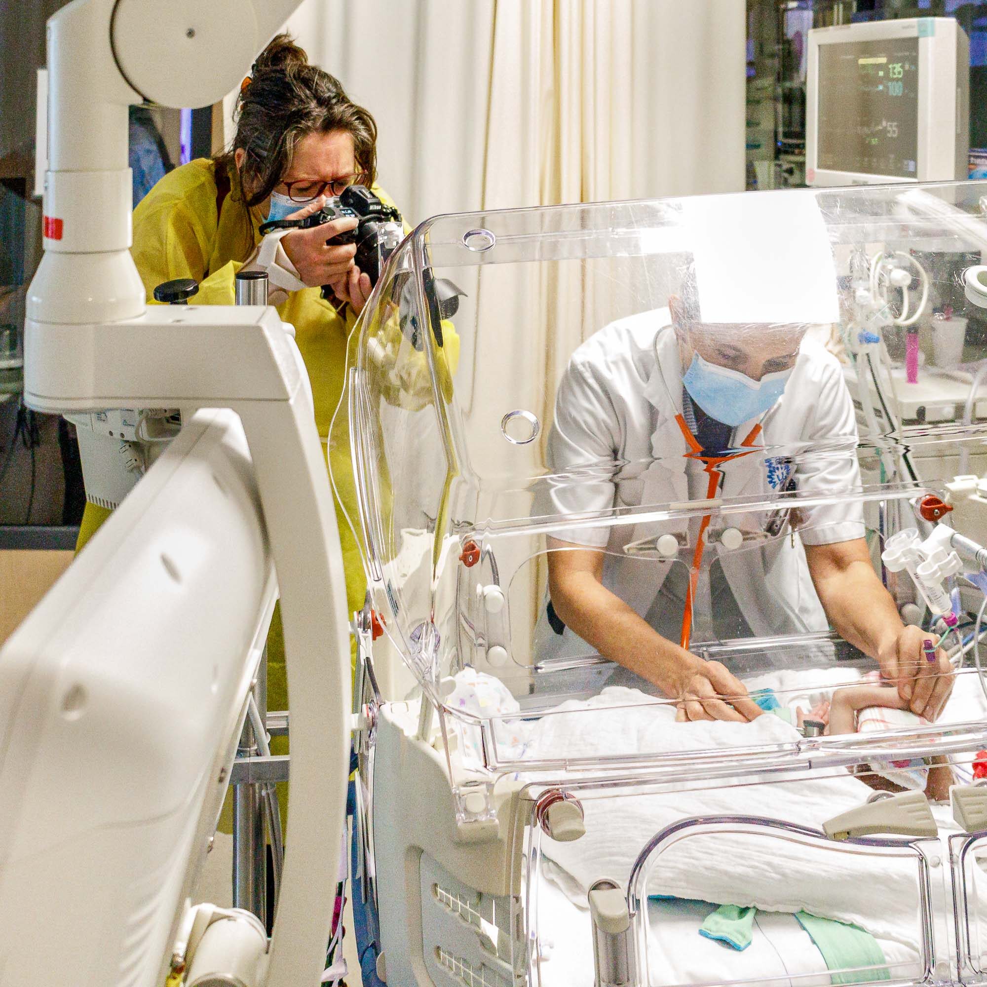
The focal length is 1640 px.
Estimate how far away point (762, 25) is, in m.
4.532
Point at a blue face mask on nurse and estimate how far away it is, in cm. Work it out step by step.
Location: (734, 365)
Opposite edges: (679, 349), (786, 381)
Apparent span = sqrt((786 - 679)^2 + (381 - 349)^2) = 112 px
Physical span ≈ 15.6 cm
Distance = focal length * physical span / apparent span = 1640 * 15.6 / 112 = 228.4 cm
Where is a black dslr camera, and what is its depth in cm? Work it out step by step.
Location: (363, 235)
Opposite edges: (261, 223), (402, 237)
Apparent span = sqrt((402 - 261)^2 + (237 - 223)^2) = 142 px
Physical span ≈ 24.3 cm
Distance = focal length * physical span / apparent span = 1640 * 24.3 / 142 = 280.6 cm
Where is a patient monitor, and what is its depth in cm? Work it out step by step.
Location: (886, 101)
Opposite edges: (809, 182), (959, 26)
Apparent span = sqrt((959 - 809)^2 + (182 - 26)^2) = 216 px
Physical span ≈ 49.2 cm
Distance = focal length * physical span / apparent span = 1640 * 49.2 / 216 = 373.6 cm
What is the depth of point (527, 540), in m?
2.312
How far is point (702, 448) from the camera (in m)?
2.300
